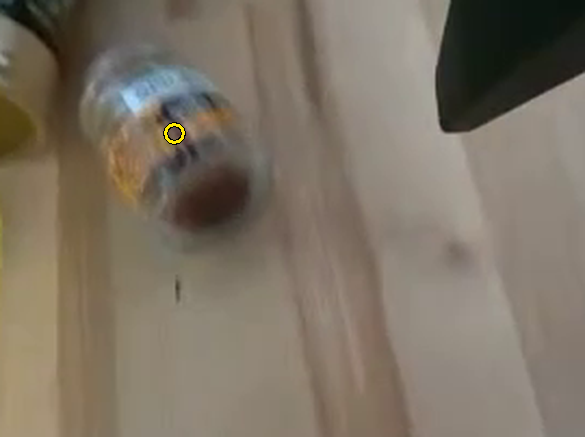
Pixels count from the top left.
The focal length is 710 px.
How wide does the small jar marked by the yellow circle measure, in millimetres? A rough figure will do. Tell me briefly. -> 40mm or so.
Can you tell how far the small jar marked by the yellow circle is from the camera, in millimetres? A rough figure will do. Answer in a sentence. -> I'd say 192mm.
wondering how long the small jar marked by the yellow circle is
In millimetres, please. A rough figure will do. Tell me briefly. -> Around 66mm long.
